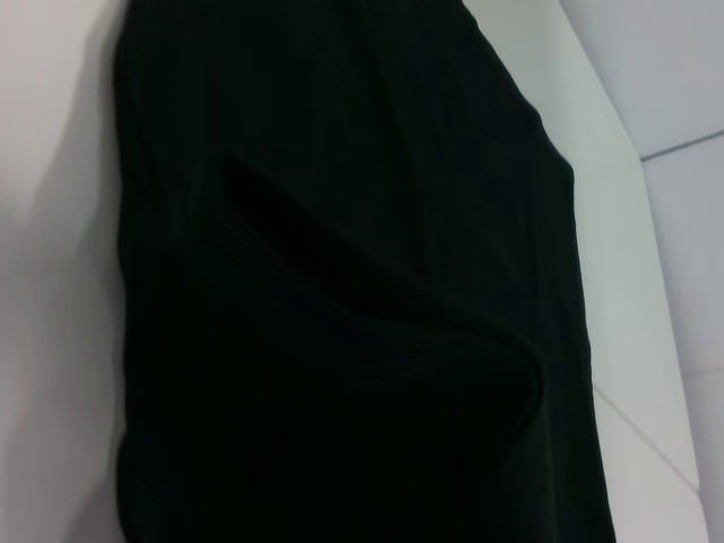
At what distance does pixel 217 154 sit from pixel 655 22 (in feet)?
2.786

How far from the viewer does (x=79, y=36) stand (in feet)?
0.791

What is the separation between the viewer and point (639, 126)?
1.084 meters

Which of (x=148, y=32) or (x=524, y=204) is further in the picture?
(x=524, y=204)

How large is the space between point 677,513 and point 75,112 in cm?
76.0

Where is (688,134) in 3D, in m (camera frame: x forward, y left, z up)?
(1.082, -0.519, 0.221)

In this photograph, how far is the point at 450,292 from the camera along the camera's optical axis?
16.57 inches

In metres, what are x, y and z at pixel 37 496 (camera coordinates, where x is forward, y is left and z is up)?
(0.186, 0.084, -0.059)

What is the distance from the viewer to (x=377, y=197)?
0.377 m

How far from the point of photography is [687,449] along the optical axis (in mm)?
887

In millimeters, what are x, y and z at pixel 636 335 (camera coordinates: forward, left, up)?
(818, -332, -70)

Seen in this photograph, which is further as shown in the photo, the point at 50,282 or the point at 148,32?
the point at 148,32

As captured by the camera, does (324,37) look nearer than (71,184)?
No

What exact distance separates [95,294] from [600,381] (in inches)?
21.35

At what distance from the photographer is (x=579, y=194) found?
0.770 meters

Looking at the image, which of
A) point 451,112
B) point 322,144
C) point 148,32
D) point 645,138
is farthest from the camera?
point 645,138

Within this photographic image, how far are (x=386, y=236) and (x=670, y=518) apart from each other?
550 millimetres

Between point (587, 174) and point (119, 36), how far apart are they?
0.675 m

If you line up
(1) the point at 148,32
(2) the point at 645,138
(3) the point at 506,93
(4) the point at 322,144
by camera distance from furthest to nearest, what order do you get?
1. (2) the point at 645,138
2. (3) the point at 506,93
3. (4) the point at 322,144
4. (1) the point at 148,32

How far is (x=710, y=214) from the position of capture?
41.09 inches

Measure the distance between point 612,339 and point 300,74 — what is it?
510mm

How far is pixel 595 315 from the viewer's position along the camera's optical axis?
2.295 ft

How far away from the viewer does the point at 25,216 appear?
0.672 feet
